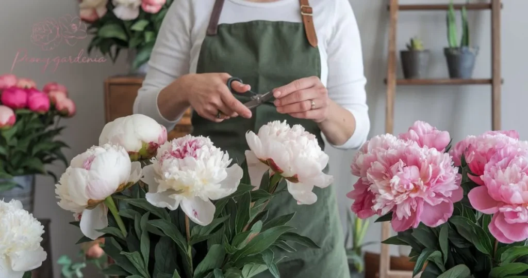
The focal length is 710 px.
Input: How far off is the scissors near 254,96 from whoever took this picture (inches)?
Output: 54.9
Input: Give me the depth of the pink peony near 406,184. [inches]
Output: 38.3
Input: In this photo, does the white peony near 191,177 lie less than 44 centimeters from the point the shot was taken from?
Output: No.
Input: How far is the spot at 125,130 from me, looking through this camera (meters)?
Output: 0.995
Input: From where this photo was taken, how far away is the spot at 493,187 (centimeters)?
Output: 95.0
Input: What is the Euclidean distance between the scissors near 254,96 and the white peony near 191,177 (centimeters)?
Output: 49.7
